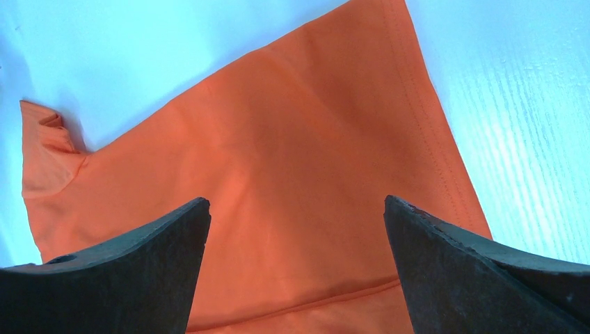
- closer: point (195, 44) or point (378, 89): point (378, 89)
- point (245, 281) vs point (305, 42) nearer: point (305, 42)
- camera-to-point (463, 161) distance: 20.1 cm
- point (325, 131) camera distance: 23.6 cm
- sensor-to-point (296, 125) distance: 24.6 cm
